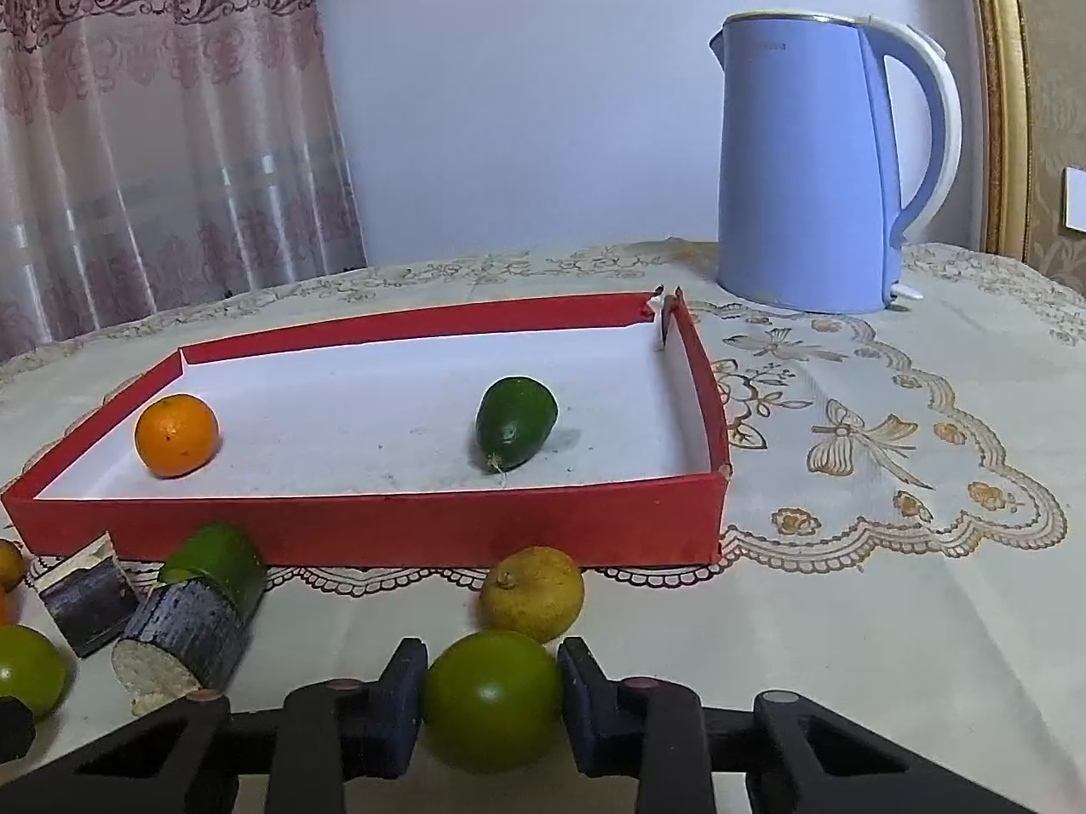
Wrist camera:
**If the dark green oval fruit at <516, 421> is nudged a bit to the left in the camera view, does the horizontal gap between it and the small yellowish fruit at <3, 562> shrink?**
Yes

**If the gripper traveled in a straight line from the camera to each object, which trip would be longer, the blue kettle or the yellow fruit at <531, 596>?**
The blue kettle

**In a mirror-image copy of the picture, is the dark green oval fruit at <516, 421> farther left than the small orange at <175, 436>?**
Yes

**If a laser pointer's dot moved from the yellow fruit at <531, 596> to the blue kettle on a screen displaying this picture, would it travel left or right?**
Right

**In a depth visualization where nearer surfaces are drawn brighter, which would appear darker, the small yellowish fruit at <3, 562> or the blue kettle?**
The blue kettle

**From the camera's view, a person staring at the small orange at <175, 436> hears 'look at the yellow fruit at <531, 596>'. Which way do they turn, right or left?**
Right

